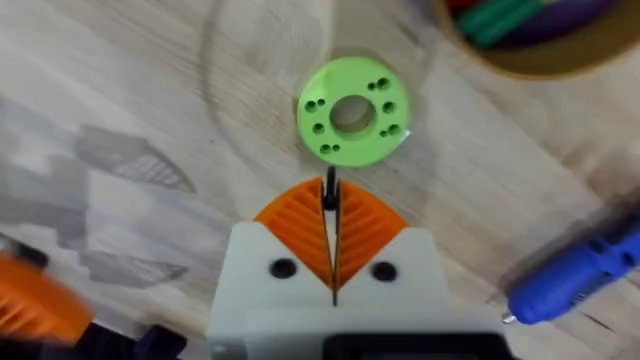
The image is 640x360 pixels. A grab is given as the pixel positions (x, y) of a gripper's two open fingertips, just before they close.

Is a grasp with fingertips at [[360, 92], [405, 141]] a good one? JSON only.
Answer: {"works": false, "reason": "finger_hits_object"}

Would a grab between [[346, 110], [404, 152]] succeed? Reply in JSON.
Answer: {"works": true}

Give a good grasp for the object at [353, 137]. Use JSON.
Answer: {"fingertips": [[349, 113], [418, 121]]}

